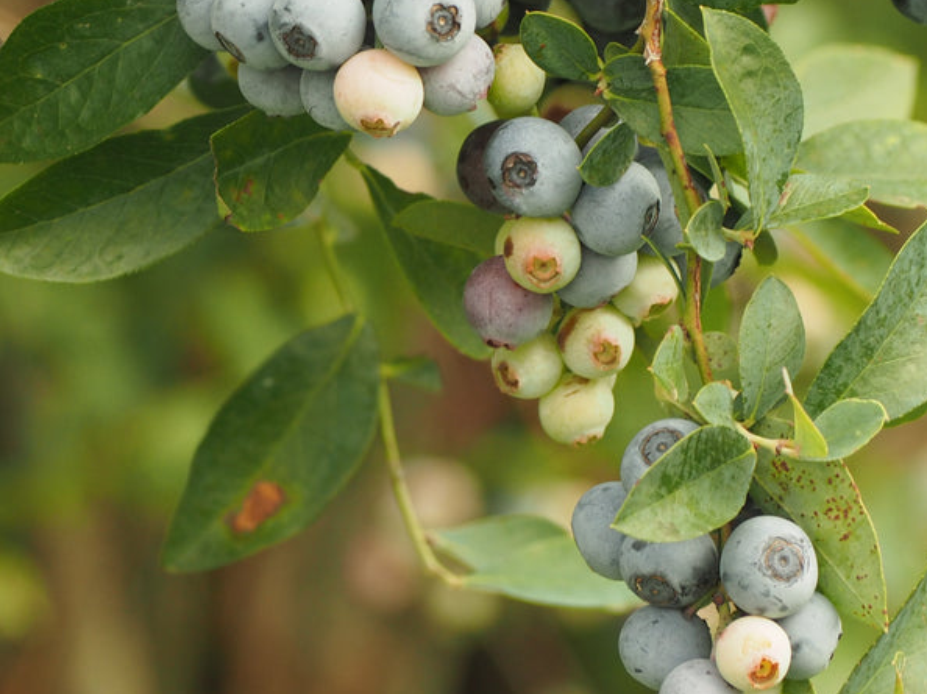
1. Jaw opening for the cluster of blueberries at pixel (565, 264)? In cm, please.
It measures about 3.3 centimeters.
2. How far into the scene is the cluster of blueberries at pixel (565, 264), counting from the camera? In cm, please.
Around 35.1 centimeters.
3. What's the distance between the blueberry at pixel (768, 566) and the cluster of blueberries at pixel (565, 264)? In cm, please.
Around 5.6 centimeters, point to point.
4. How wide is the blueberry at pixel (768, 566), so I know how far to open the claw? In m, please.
It measures about 0.014 meters.
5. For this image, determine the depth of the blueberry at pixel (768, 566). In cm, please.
The depth is 32.8 centimeters.
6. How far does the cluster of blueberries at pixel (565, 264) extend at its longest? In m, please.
I'd guess 0.052 meters.
